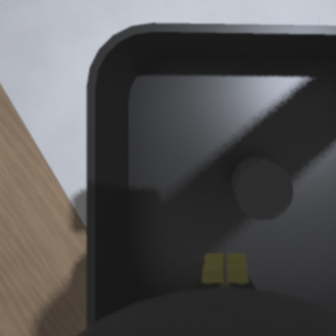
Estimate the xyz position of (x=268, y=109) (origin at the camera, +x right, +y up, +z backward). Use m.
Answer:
(0.076, 0.045, -0.225)

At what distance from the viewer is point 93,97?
0.178 metres

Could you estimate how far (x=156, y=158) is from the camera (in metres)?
0.243

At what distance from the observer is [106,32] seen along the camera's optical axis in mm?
241

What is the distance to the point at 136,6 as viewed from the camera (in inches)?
9.27

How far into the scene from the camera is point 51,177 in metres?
0.260

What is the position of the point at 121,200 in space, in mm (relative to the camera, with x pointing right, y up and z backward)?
(-32, -22, -231)

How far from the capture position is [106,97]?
19.5 cm

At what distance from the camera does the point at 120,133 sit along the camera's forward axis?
0.732 ft

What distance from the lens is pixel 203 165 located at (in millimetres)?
238

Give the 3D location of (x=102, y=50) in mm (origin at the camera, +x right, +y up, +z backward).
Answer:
(-35, 65, -174)

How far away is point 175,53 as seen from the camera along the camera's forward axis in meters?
0.213
